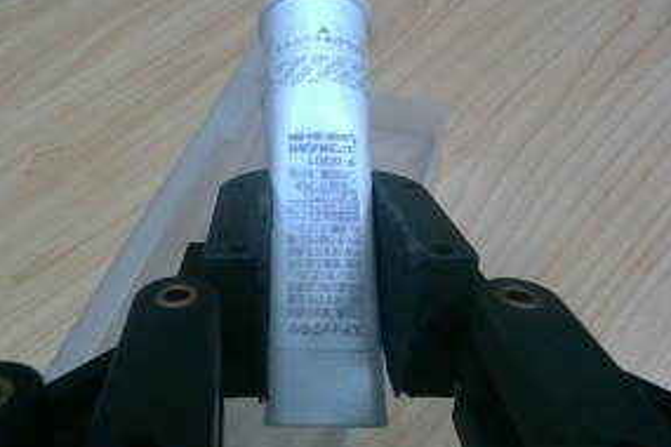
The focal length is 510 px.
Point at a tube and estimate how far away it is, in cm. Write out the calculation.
Pixel: (321, 201)
Edges: (274, 205), (370, 204)
Apparent size = √((370 − 274)² + (205 − 204)²) = 96 px
Actual size ≈ 1.9 cm
Depth = focal length × actual size ÷ apparent size = 510 × 1.9 ÷ 96 = 10.1 cm
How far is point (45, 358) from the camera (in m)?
0.191
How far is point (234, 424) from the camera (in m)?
0.167
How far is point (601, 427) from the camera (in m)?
0.051
